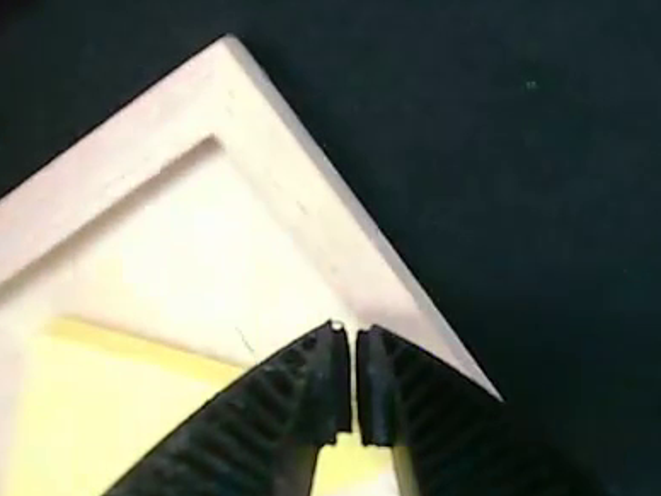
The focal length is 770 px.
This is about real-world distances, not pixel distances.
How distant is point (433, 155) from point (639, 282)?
0.042 meters

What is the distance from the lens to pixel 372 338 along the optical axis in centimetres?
12.3

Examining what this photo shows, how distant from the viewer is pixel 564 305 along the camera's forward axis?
130 millimetres

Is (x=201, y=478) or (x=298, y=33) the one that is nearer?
(x=201, y=478)

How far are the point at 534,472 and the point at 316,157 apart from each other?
60 millimetres

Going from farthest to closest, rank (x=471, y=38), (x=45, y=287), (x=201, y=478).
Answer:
(x=45, y=287) > (x=471, y=38) > (x=201, y=478)

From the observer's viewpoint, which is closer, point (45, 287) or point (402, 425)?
point (402, 425)

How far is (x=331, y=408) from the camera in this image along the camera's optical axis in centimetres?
11.9

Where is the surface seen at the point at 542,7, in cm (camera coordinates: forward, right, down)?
(11.4, 3.2, -3.6)

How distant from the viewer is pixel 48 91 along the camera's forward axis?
13.0 cm

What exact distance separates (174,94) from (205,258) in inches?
1.10

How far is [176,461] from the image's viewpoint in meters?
0.099

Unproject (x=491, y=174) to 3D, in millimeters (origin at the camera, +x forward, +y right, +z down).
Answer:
(124, 26, -12)

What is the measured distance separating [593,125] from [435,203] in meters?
0.028

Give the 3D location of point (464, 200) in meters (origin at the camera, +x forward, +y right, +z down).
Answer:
(0.125, 0.022, -0.008)

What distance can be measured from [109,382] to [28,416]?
18mm

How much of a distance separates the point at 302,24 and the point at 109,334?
0.064m

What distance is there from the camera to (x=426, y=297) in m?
0.134

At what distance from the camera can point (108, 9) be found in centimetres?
12.4

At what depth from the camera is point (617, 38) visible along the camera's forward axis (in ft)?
0.375

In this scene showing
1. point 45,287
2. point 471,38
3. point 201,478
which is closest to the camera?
point 201,478

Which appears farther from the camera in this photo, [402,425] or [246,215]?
[246,215]

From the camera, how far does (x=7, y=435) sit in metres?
0.152
